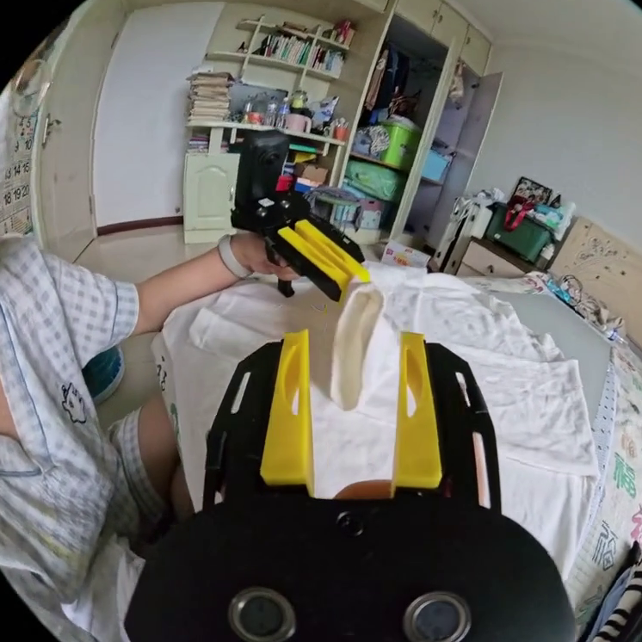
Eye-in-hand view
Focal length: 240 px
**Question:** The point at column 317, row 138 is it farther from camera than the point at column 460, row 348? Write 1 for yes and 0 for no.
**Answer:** 1

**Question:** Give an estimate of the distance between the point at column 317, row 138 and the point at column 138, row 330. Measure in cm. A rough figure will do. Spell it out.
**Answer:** Two hundred nine centimetres

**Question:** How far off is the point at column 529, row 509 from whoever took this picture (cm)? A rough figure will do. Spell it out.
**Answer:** Fifteen centimetres

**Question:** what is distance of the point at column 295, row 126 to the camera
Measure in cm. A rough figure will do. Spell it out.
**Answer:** One hundred sixty-six centimetres

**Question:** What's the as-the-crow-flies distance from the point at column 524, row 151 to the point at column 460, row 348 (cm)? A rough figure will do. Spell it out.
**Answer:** Two hundred seventy-five centimetres

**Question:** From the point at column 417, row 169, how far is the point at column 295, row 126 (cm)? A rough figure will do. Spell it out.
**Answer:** One hundred twenty-six centimetres

